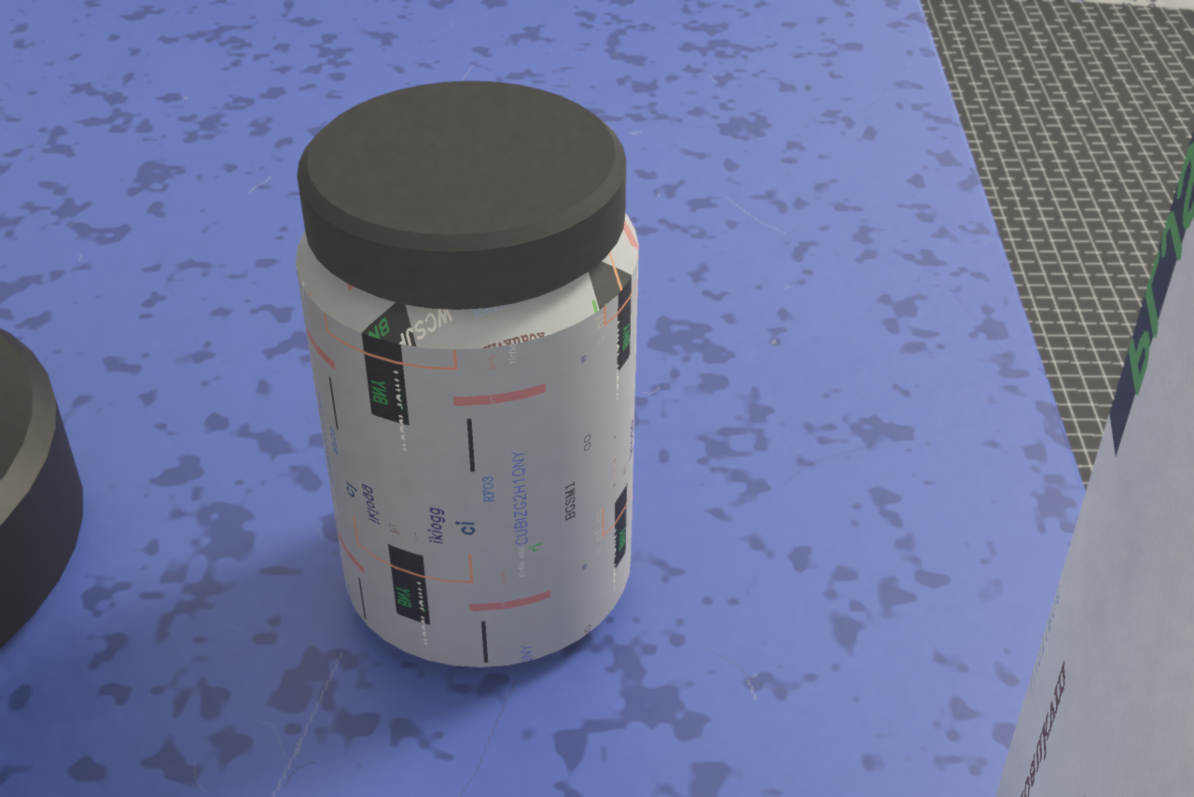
Query: i need the depth for the jar @ (474, 364)
Tell me briefly.
Result: Roughly 24.5 cm.
Query: Which of the two, point (663, 379) or point (1021, 732), is further from the camera? Answer in a sentence.
Result: Point (663, 379) is farther.
Query: Measure the jar @ (474, 364) to point (529, 162), straight line. Tell me briefly.
Result: About 3.7 cm apart.
Query: between point (912, 590) and point (415, 158) which is further from camera
Tell me briefly.
Result: Farther: point (912, 590)
